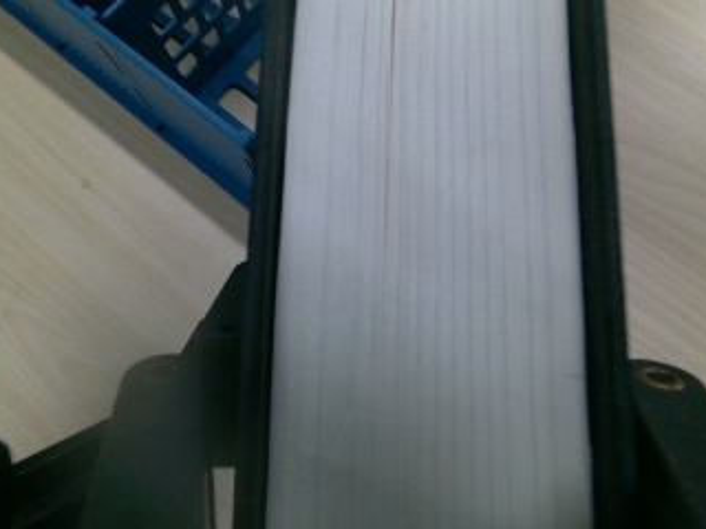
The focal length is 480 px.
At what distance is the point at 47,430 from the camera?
0.246m

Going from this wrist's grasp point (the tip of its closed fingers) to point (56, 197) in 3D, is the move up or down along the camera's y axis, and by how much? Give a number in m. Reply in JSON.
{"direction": "up", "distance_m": 0.045}

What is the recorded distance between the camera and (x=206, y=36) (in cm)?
25.8

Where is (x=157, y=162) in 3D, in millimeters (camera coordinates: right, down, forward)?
(-112, -59, 272)

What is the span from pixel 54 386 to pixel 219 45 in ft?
0.683

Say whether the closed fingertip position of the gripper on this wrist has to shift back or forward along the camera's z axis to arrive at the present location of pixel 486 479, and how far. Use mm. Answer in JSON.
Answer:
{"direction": "back", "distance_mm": 54}

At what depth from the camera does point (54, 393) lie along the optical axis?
0.818 feet

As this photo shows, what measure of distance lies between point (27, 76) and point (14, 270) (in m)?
0.118

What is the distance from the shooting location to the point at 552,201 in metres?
0.062

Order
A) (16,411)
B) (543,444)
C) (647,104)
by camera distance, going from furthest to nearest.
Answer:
1. (647,104)
2. (16,411)
3. (543,444)

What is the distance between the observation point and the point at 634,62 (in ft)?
0.944

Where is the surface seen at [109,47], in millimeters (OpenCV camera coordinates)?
(-98, -87, 188)

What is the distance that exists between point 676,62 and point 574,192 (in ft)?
0.982

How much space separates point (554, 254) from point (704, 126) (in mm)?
294

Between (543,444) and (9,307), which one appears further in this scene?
(9,307)

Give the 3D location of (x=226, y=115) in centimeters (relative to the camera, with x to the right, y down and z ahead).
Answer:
(-7.3, -8.6, 27.4)

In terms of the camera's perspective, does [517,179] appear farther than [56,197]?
No

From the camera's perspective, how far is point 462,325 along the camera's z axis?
6.1cm

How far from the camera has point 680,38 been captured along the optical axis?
11.47 inches

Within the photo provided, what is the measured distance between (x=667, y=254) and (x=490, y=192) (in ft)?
0.843

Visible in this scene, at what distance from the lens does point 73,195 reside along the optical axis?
0.878 feet

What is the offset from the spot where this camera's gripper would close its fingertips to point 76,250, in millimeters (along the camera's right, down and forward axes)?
(-160, -14, 150)

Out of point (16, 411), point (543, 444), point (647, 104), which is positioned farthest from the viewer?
point (647, 104)

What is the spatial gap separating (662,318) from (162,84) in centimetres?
27.1

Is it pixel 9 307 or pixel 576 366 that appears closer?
pixel 576 366

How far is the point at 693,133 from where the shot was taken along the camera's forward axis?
281 mm

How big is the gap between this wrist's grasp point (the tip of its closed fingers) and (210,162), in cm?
18.3
